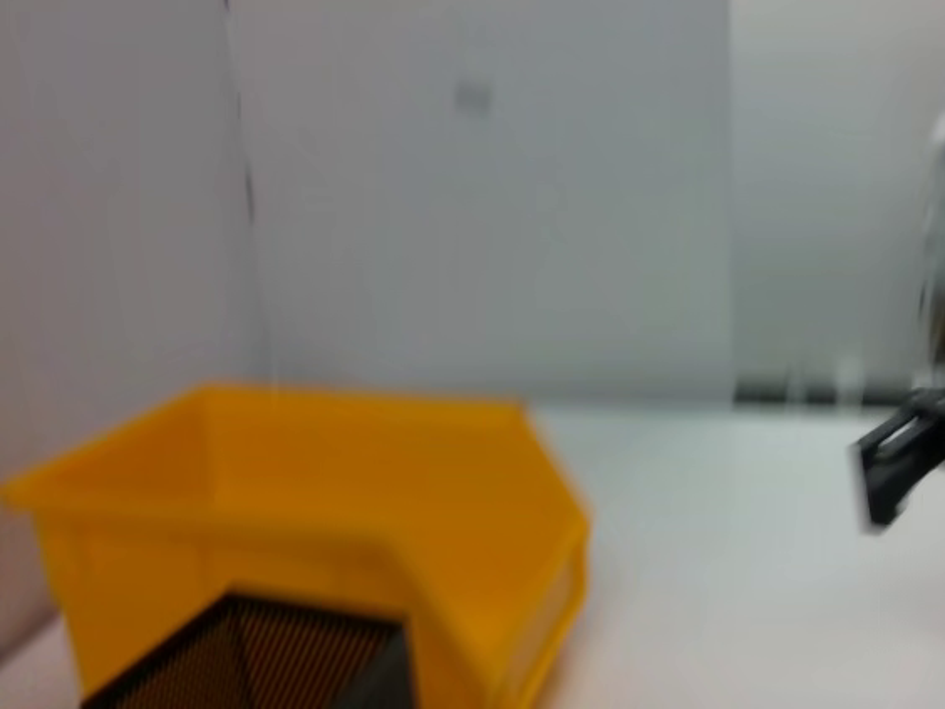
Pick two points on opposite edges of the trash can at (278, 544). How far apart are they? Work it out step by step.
True size ≈ 23.5 cm
Opposite edges: (39, 534), (584, 559)
Size in the image = √((584 − 39)² + (559 − 534)²) = 546 px
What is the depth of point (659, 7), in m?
0.776
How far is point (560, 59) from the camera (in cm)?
79.2
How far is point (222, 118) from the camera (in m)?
0.792
